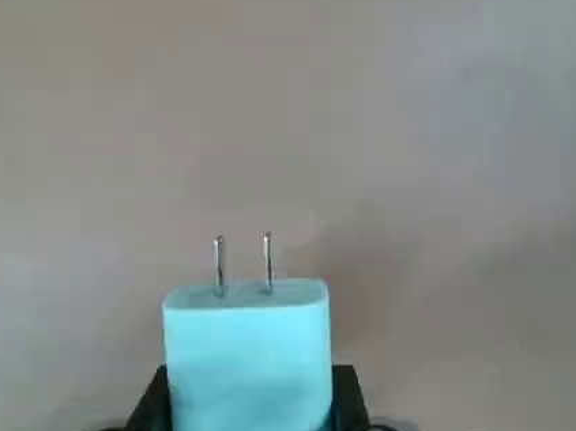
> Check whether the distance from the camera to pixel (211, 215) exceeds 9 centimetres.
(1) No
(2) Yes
(2)
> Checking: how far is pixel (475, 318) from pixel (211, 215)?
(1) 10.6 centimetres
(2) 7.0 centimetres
(1)
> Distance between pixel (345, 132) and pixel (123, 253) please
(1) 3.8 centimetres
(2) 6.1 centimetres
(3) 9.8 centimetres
(3)
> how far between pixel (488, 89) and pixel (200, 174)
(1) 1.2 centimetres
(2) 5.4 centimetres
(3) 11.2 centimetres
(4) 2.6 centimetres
(3)
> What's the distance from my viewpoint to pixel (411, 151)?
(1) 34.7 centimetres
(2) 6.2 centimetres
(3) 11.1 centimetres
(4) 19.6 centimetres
(4)
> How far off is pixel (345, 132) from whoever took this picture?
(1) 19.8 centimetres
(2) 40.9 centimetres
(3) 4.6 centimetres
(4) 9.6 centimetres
(1)
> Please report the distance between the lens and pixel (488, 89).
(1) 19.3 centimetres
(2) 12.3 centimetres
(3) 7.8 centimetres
(1)
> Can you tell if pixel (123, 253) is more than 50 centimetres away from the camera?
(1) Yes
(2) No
(2)
